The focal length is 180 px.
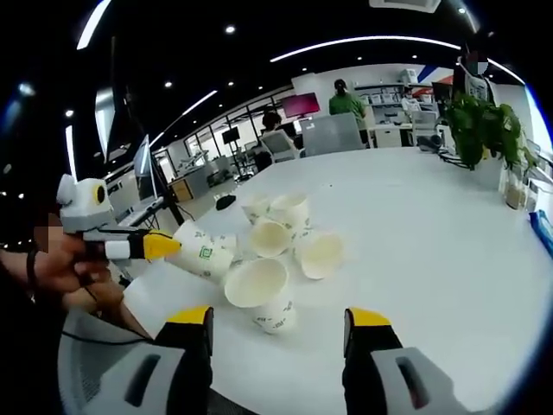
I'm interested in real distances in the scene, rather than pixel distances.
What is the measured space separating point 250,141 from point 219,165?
1188mm

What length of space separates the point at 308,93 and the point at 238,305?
3.145 metres

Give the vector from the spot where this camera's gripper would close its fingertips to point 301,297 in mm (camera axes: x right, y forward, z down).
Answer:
(24, 121, 58)

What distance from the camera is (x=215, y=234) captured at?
0.524m

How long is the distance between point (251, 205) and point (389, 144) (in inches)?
104.51

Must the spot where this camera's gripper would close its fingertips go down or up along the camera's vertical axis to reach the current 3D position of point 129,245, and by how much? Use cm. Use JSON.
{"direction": "up", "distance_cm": 2.7}

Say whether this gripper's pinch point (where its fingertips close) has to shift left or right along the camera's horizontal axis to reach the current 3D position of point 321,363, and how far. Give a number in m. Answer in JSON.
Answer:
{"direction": "right", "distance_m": 0.038}

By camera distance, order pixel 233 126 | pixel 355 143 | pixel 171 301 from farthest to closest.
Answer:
pixel 233 126 → pixel 355 143 → pixel 171 301

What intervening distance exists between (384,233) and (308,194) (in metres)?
0.309

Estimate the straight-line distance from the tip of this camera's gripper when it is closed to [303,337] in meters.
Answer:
0.112

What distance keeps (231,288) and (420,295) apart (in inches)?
9.63

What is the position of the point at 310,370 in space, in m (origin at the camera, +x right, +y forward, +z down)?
(0.036, 0.149, 0.166)

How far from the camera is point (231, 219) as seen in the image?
58.5 centimetres

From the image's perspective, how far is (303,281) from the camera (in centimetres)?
27.5

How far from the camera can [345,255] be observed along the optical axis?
0.971ft

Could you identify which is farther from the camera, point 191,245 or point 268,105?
point 268,105

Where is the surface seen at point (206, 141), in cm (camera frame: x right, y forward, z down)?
(-232.1, 518.1, -257.0)

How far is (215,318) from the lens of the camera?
251mm

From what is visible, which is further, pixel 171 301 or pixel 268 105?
pixel 268 105

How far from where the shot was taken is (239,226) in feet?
1.690

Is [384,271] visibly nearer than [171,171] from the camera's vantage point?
Yes

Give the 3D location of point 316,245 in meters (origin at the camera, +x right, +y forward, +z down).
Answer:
(0.055, 0.254, 0.036)

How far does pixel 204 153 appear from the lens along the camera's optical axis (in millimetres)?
4782

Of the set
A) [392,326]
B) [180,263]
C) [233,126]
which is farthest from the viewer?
[233,126]

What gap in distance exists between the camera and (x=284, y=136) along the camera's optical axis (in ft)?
6.613

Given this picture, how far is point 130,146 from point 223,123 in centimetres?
296.8

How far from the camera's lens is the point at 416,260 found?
0.223 m
